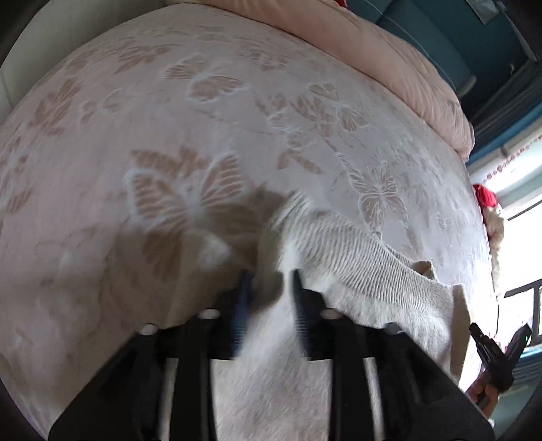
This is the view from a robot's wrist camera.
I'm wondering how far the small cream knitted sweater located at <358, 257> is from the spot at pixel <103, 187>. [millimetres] 253 mm
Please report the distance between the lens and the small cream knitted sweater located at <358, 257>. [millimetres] 200 mm
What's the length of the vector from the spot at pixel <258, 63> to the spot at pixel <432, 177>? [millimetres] 514 mm
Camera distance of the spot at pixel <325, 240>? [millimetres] 190 mm
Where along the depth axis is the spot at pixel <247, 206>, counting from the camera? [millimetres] 187 mm
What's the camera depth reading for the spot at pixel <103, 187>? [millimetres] 134 mm
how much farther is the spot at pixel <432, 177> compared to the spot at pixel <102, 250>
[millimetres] 318 mm
